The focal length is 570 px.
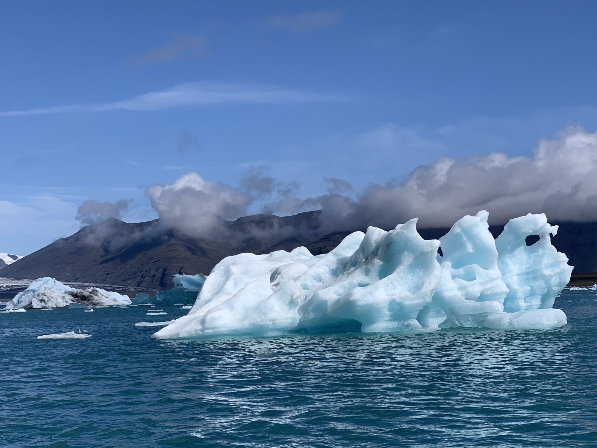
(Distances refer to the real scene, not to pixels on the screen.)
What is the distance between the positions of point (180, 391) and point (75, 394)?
323cm

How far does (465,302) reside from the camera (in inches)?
1178

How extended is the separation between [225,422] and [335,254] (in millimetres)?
21971

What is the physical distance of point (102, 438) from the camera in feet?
40.5

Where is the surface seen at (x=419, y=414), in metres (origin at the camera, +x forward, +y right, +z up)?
(13.21, 2.79, -4.39)

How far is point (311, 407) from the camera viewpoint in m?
14.2

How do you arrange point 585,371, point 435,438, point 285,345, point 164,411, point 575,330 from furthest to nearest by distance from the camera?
point 575,330
point 285,345
point 585,371
point 164,411
point 435,438

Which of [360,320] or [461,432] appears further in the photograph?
[360,320]

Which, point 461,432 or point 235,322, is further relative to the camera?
point 235,322

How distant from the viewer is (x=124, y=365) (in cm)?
2288

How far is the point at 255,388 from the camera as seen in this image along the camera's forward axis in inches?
665

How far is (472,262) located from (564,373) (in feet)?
47.9

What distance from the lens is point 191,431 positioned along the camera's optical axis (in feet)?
41.2

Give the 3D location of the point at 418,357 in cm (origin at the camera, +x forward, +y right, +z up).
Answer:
(2187, 458, -510)

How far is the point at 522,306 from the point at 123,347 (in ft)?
74.0

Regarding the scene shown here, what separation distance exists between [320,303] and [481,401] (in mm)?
14963

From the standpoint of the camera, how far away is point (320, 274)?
33194 millimetres

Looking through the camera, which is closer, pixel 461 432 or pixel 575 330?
pixel 461 432

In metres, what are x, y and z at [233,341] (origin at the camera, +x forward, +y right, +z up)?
(29.77, -3.35, -6.07)

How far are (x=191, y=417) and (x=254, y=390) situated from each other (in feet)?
10.0

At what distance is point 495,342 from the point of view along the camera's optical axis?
2578 cm

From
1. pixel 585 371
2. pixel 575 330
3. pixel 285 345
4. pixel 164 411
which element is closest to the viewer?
pixel 164 411

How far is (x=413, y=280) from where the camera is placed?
92.2 feet
